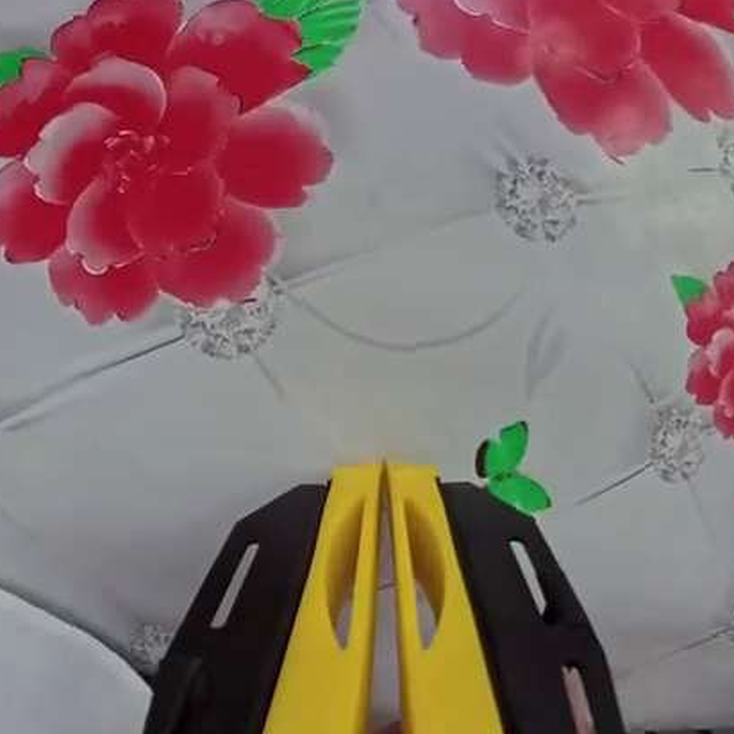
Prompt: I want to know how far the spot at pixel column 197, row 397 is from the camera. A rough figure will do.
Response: 19 cm

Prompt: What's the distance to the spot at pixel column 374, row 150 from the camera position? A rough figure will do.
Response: 20 cm

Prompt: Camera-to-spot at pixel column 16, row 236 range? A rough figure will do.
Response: 18 cm

